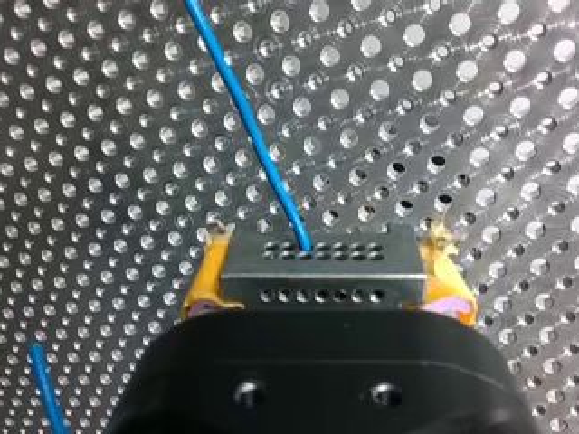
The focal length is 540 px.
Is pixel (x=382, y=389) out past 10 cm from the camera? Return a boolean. False
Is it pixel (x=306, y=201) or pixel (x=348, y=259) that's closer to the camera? Pixel (x=348, y=259).
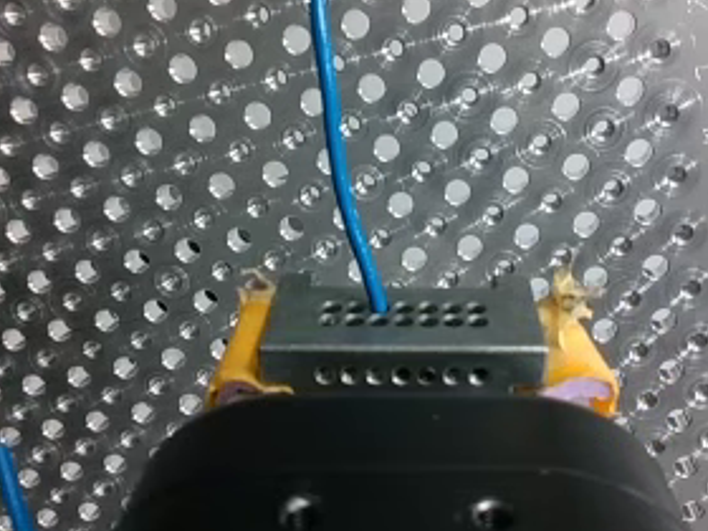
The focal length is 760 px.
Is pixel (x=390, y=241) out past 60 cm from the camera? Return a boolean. False
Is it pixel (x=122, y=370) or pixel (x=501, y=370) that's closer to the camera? Pixel (x=501, y=370).
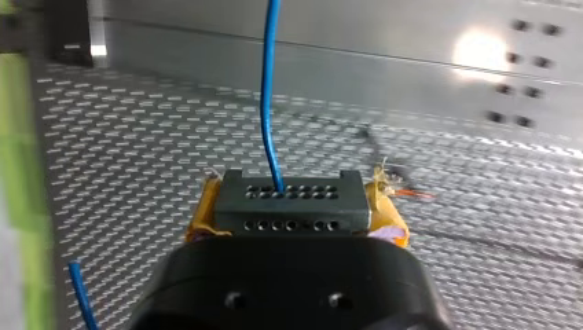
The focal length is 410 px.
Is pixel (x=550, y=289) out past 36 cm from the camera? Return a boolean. True
